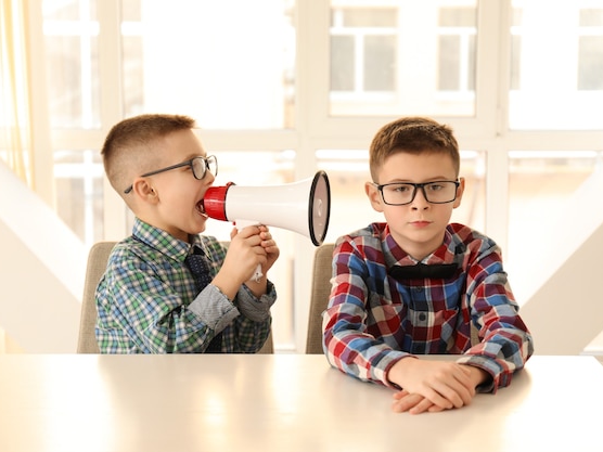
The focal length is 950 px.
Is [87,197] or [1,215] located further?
[87,197]

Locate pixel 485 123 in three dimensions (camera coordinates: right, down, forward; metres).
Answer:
(0.74, -0.41, 3.81)

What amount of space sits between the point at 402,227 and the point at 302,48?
1.92 meters

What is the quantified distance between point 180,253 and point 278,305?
1954mm

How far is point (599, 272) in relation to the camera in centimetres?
331

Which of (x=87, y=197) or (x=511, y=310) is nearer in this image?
(x=511, y=310)

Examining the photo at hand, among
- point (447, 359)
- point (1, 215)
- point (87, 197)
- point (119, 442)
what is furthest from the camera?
point (87, 197)

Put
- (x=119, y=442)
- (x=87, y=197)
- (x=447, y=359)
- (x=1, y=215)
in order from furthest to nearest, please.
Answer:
(x=87, y=197) → (x=1, y=215) → (x=447, y=359) → (x=119, y=442)

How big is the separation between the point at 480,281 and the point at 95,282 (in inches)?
35.8

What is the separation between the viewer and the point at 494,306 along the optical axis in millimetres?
1920

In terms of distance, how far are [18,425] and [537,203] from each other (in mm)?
3044

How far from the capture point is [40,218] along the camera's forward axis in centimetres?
348

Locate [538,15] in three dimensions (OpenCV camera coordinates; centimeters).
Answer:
(96, -85, 384)

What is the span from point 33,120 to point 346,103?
125 centimetres

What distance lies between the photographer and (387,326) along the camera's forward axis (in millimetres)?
2048

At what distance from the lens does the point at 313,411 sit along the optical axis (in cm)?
149

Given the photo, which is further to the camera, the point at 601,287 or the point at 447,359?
the point at 601,287

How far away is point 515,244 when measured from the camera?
160 inches

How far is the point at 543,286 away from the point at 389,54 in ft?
3.82

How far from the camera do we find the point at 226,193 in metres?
2.05

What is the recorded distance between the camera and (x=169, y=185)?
7.22 ft

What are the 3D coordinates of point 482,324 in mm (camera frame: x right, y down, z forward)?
(366, 200, 1920)

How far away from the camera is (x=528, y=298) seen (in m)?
3.39
